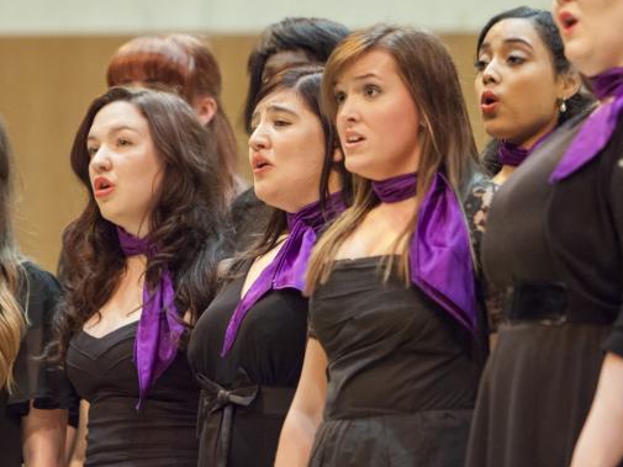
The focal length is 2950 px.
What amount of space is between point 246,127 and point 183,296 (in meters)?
0.67

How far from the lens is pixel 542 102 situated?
603 cm

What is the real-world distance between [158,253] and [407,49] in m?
1.58

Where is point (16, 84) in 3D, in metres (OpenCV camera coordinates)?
(-1.04, -0.52, 10.34)

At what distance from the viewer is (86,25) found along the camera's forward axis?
33.9 feet

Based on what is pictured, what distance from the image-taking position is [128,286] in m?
6.90

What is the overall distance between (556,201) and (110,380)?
2.34 meters

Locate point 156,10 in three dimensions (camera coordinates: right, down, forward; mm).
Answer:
(-541, -777, 10238)

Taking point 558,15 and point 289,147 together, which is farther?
point 289,147

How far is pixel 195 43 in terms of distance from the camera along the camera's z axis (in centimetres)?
811

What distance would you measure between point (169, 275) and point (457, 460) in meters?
2.00

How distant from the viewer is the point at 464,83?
703 cm

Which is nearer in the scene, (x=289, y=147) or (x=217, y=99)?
(x=289, y=147)

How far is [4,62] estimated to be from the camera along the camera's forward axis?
10.4 meters

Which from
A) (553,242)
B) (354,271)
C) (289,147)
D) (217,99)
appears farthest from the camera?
(217,99)

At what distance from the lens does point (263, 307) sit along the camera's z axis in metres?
5.95

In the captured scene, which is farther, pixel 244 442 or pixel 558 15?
pixel 244 442

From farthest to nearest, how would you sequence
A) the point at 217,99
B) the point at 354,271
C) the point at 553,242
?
the point at 217,99 → the point at 354,271 → the point at 553,242

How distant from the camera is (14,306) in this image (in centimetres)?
721

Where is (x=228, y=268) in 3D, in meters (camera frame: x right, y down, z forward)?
(-0.18, 0.08, 6.55)

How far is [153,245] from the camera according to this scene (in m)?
6.88

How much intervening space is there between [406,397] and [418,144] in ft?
1.99

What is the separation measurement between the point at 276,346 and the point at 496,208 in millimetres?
1266
